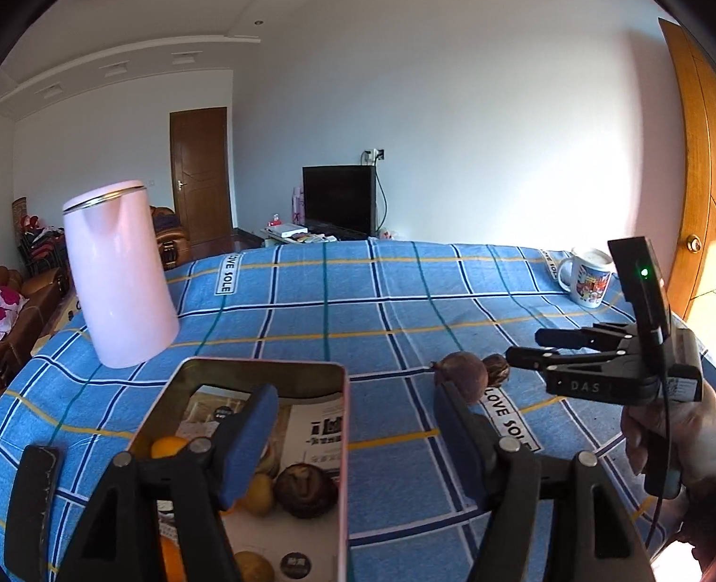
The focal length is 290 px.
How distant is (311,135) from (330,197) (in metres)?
0.756

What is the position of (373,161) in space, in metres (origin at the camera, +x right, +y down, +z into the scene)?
(0.100, -0.829, 1.718)

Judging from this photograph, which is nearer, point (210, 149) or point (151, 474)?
point (151, 474)

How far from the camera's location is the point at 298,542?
12.4 centimetres

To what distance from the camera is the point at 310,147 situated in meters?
2.239

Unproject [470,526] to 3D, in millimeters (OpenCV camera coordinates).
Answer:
(74, 149, 129)

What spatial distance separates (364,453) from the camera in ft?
0.633

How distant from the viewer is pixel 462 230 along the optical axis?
142.9cm

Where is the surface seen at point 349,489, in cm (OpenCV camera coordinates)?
(-0.5, 13.5, 16.4)

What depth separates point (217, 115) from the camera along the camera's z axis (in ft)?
10.998

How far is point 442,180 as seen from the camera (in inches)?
56.26

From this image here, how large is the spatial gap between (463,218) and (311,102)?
5.489 ft

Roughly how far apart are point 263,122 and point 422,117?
7.238 ft

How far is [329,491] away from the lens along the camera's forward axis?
5.57 inches

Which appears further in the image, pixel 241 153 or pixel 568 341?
pixel 241 153

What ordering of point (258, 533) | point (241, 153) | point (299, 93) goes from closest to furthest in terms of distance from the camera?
point (258, 533)
point (299, 93)
point (241, 153)

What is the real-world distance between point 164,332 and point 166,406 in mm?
162

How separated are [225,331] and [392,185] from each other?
158.1cm

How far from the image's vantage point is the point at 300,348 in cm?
31.5

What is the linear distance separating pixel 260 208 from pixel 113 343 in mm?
3409

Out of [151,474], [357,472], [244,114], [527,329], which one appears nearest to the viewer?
[151,474]

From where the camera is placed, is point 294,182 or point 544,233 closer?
point 544,233

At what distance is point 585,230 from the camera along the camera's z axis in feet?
3.038
